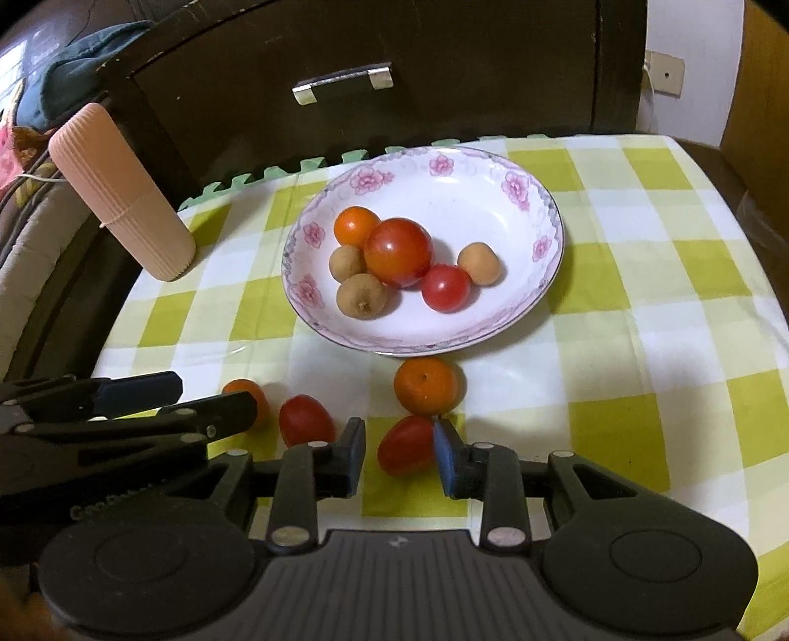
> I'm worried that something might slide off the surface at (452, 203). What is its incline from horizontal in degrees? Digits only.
8
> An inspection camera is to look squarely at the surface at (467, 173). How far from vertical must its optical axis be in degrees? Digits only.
45
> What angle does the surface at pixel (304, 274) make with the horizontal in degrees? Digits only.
47
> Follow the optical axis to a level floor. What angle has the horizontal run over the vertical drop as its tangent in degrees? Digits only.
33
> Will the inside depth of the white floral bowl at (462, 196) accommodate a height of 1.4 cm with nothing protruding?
Yes.
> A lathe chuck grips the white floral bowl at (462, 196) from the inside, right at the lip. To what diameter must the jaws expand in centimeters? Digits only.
17.6
